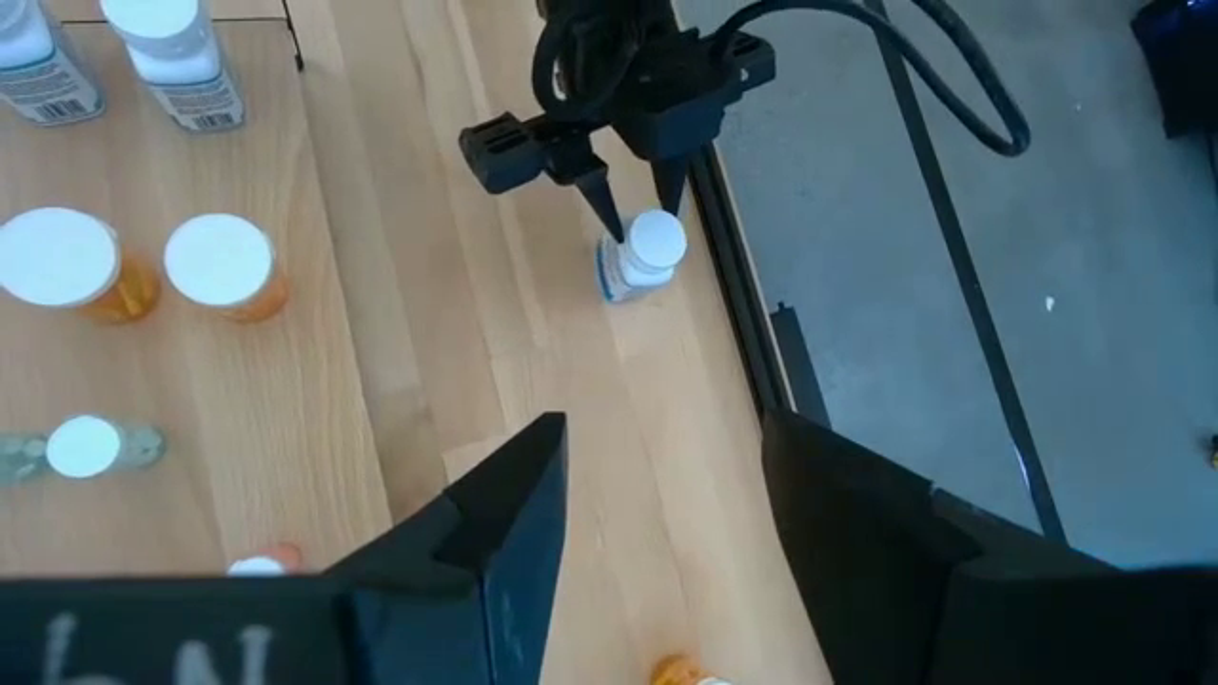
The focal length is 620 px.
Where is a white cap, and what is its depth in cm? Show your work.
Pixel: (61, 259)
Endpoints: (60, 208), (60, 307)
Span in the image = 307 − 208 = 99 px
Actual span ≈ 4.5 cm
Depth = focal length × actual span ÷ span in the image = 620 × 4.5 ÷ 99 = 28.2 cm
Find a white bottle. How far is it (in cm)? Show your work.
Pixel: (162, 27)
Endpoints: (142, 77), (215, 40)
Span in the image = √((215 − 142)² + (77 − 40)²) = 82 px
Actual span ≈ 4.0 cm
Depth = focal length × actual span ÷ span in the image = 620 × 4.0 ÷ 82 = 30.2 cm
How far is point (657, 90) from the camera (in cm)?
29.3
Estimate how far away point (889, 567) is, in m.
0.067
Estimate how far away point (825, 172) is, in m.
1.575
